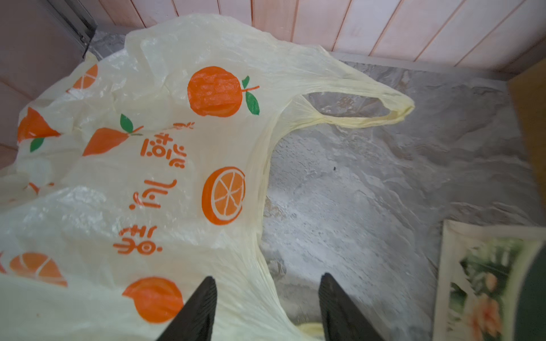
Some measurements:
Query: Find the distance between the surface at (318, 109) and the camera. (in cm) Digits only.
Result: 27.4
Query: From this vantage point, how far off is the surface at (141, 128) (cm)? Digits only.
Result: 18.4
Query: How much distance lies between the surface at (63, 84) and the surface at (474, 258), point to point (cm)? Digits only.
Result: 46.7
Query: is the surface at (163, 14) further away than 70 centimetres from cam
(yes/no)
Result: no
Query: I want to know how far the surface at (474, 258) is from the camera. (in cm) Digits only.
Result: 22.7
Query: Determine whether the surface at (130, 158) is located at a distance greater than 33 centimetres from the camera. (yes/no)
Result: no
